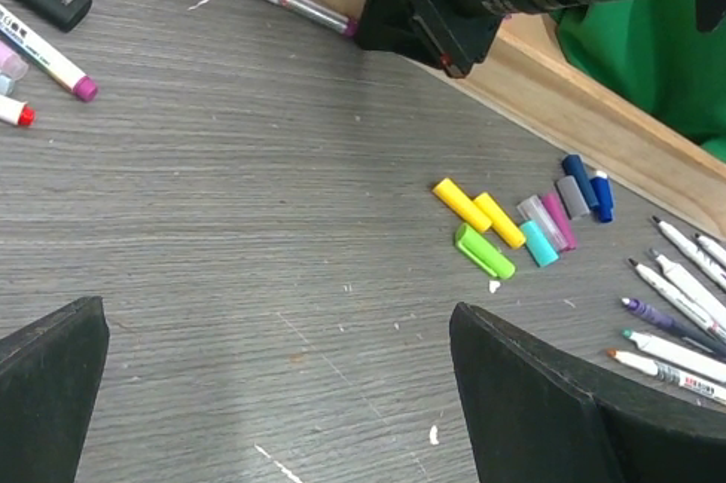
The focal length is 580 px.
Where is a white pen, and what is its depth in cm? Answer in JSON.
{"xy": [647, 366], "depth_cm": 37.6}
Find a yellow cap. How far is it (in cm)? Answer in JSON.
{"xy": [450, 192], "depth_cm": 35.2}
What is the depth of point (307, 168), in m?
0.32
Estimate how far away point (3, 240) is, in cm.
23.6
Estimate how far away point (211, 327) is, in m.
0.26
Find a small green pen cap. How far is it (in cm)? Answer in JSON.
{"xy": [472, 244], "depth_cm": 34.5}
